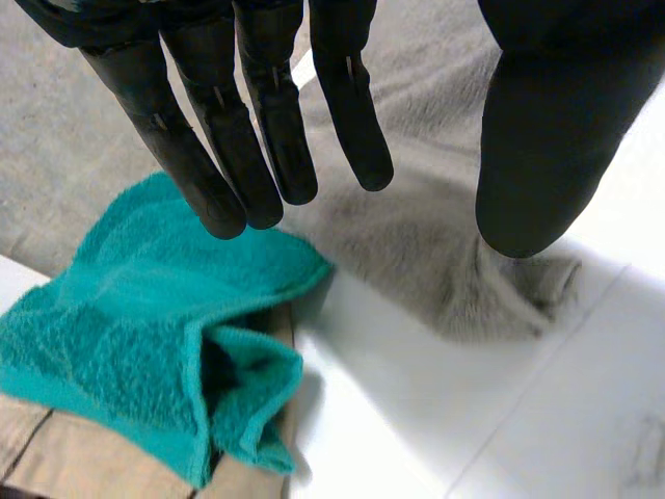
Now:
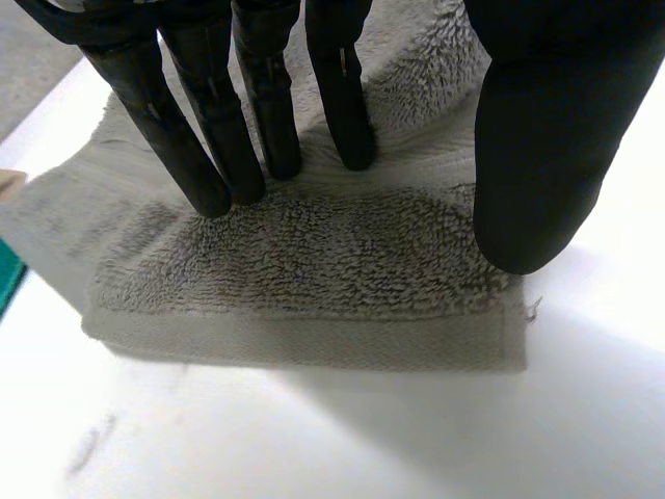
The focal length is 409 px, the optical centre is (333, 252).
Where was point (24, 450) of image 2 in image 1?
[474, 420]
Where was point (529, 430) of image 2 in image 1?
out of view
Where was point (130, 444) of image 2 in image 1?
out of view
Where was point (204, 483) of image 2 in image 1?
out of view
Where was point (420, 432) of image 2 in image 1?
out of view
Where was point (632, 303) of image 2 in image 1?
out of view
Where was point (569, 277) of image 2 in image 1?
out of view
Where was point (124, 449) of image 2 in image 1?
out of view
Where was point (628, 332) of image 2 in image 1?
out of view
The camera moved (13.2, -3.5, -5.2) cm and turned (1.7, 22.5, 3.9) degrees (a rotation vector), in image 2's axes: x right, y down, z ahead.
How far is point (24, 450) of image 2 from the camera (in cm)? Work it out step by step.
In image 1: (474, 420)
Lens distortion: small
Without the rotation = (474, 420) rotated by (-1.7, -22.5, -3.9) degrees = (320, 420)
Disparity in x = 320 - 24 = 296 px
Pixels from centre = 320 - 333 = -13 px
Depth = (focal length · move right - pixels from centre · move ahead) / disparity = (409 · 13.2 - (-13) · (-5.2)) / 296 = (5398.8 - 67.6) / 296 = 5331.2 / 296 = 18.0 cm
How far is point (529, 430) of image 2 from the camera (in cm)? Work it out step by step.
In image 1: out of view, so can't triangulate
Depth by eye ≈ 9.9 cm
